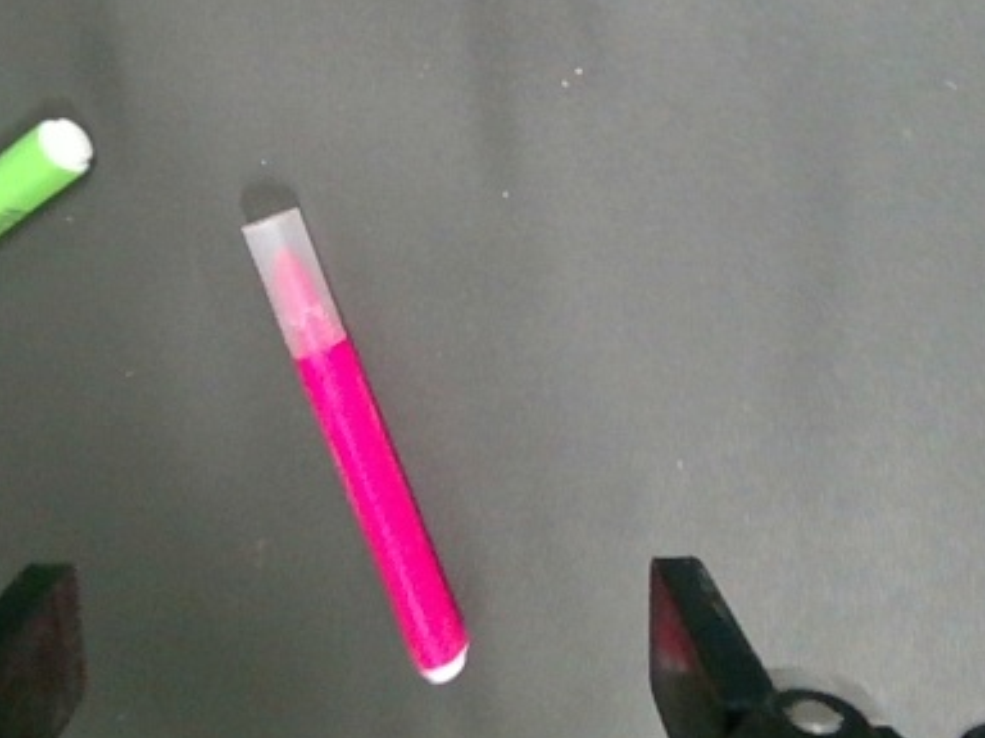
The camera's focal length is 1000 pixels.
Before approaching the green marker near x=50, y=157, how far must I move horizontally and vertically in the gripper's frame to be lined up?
8.4 cm left; 7.8 cm up.

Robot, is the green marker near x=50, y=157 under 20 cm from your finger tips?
Yes.

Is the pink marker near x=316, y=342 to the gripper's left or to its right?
left

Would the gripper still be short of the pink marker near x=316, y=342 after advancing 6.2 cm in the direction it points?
Yes.

